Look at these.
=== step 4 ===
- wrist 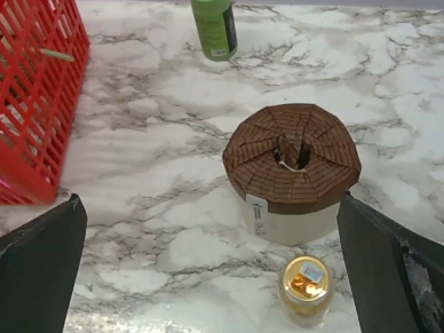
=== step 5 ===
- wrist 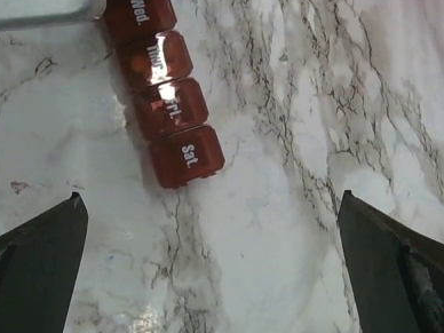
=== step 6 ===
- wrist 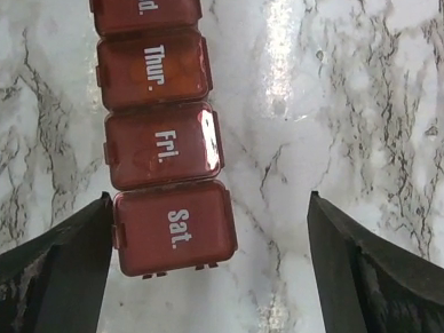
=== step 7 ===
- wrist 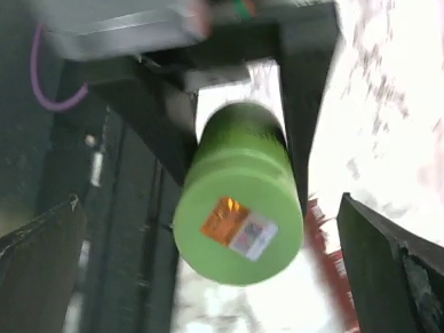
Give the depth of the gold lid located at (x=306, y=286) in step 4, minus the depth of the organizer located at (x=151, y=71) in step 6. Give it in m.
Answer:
0.207 meters
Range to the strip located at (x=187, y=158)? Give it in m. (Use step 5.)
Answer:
around 0.253 meters
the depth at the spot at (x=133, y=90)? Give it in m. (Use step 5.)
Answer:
around 0.256 meters
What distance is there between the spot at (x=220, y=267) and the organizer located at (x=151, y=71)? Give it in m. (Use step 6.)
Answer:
around 0.113 meters
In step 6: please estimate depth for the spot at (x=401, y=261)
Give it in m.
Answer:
around 0.091 meters
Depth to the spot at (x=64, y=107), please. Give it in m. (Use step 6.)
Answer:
around 0.230 meters
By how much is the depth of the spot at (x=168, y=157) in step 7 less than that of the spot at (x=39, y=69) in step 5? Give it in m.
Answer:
0.036 meters
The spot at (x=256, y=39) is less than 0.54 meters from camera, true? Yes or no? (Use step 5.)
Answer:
yes
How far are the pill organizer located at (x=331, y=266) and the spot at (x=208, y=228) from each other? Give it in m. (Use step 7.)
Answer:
around 0.272 meters
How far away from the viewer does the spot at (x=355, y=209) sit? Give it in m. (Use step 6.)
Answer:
around 0.230 meters
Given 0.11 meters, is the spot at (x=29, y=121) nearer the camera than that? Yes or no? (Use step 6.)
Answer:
no
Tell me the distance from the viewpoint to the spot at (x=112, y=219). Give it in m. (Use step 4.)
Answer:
around 0.522 meters
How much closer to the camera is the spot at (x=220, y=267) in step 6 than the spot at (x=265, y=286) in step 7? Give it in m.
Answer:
0.205 meters
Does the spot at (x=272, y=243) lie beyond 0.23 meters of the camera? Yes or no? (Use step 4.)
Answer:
yes
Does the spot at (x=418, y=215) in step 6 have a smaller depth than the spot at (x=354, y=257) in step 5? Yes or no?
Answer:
no
